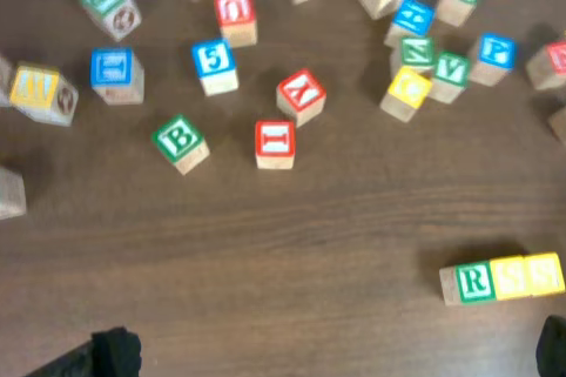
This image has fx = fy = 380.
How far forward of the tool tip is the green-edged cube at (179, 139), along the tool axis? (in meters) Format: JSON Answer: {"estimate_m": 0.217}
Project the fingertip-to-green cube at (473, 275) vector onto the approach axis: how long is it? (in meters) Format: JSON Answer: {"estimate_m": 0.177}
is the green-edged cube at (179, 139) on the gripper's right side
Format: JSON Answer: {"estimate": false}
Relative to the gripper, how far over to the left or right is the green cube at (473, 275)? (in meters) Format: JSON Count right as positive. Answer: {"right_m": 0.116}
